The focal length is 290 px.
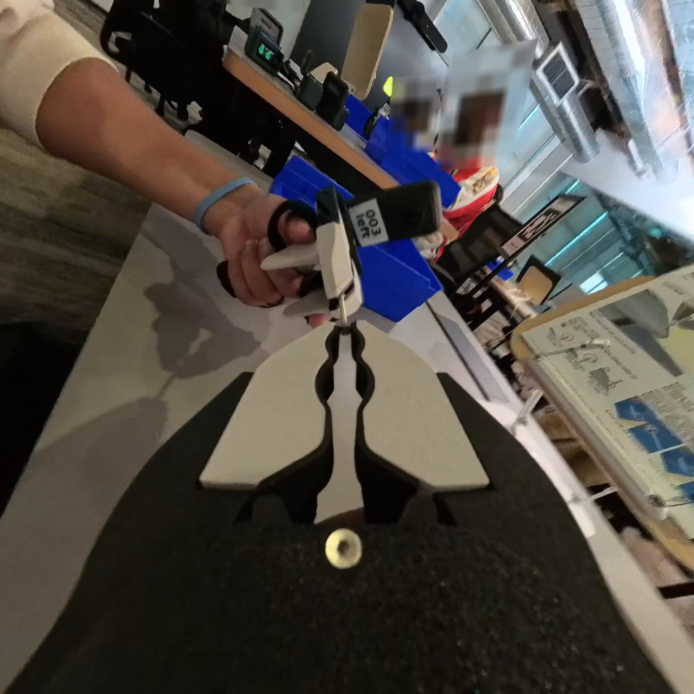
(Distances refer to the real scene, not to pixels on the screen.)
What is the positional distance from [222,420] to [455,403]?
65 millimetres

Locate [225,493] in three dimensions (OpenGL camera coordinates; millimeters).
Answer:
(-26, -31, -61)

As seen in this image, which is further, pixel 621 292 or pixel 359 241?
pixel 621 292

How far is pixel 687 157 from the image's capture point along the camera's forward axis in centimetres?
379.2

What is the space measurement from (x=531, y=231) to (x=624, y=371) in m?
1.030

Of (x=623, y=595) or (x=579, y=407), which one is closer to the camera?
(x=579, y=407)

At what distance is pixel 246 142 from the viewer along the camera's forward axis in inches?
35.65

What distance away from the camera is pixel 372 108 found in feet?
10.850

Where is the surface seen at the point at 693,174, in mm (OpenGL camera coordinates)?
(4578, 2281, -3848)

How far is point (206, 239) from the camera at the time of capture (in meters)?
0.367

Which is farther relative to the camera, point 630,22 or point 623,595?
point 630,22

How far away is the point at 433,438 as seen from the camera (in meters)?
0.073

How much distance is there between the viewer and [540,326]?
1.488ft

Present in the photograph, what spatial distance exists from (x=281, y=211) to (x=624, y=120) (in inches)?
241.34

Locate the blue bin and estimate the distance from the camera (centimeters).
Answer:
[394, 278], 46.9 centimeters

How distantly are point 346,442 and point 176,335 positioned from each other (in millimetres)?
182

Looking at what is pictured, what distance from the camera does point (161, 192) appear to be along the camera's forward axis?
0.274 meters

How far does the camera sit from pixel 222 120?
1397 mm
